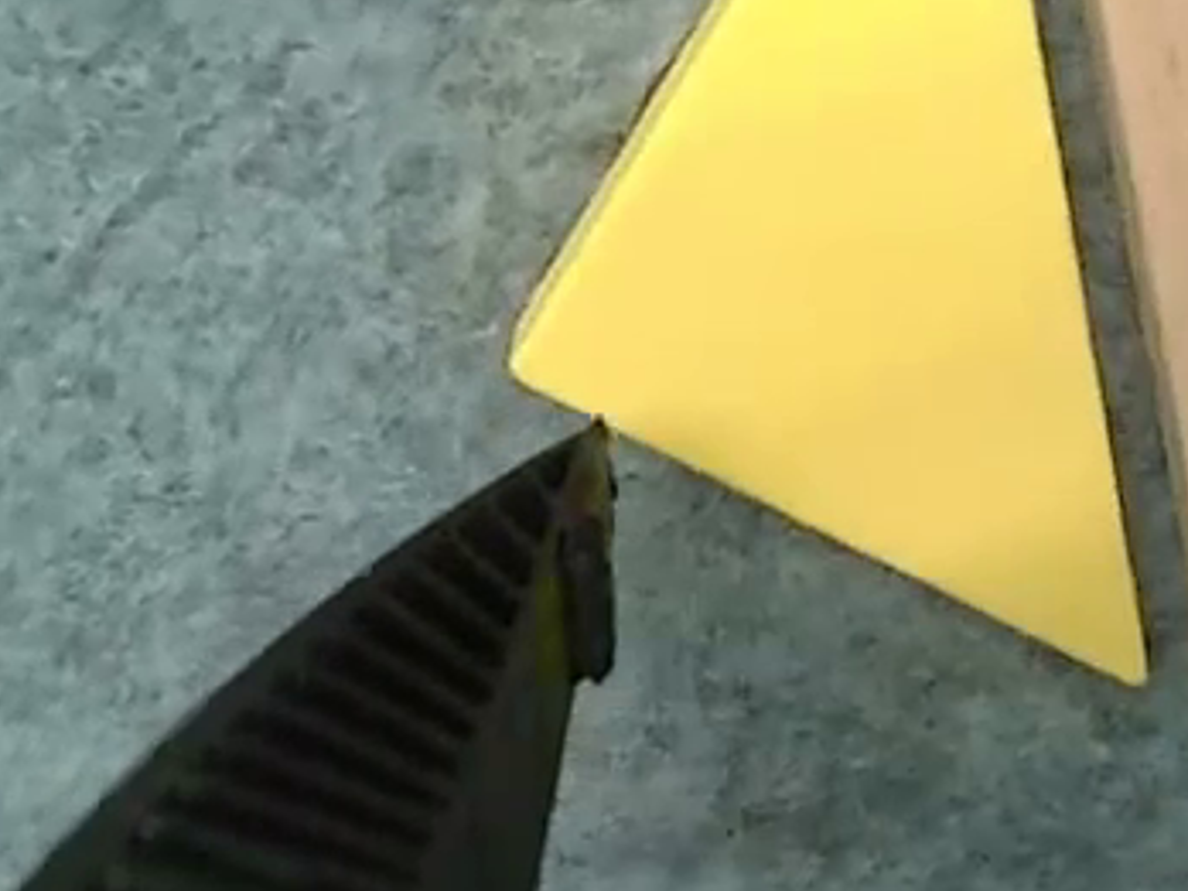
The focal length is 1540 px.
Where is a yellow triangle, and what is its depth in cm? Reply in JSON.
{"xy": [810, 291], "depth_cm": 12.9}
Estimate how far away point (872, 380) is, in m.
0.133
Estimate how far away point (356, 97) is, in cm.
13.0
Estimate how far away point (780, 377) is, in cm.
13.3
